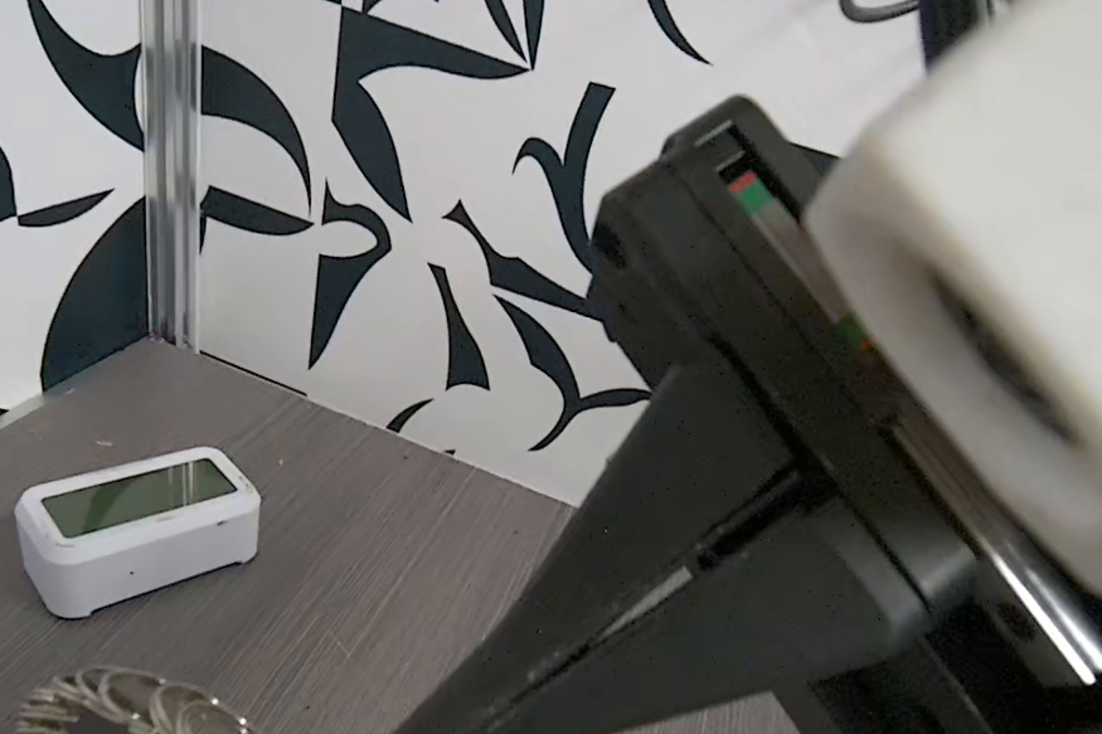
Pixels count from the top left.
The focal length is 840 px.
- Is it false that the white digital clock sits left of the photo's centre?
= no
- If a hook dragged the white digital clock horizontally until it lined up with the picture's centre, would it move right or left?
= right
